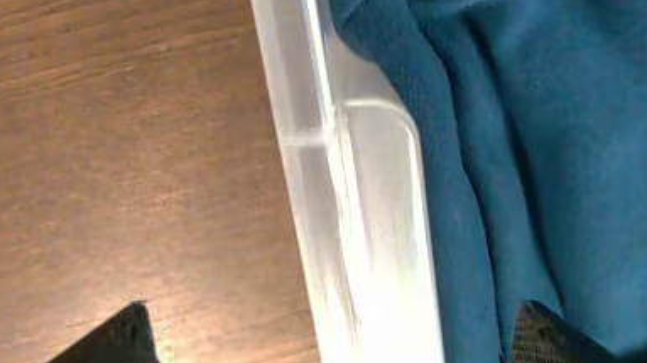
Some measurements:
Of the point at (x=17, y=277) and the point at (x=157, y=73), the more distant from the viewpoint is the point at (x=17, y=277).
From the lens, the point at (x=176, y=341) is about 26.7cm away.
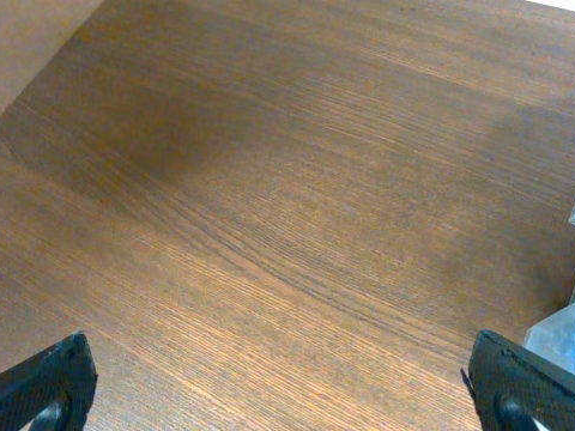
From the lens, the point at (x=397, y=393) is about 29.8cm away.
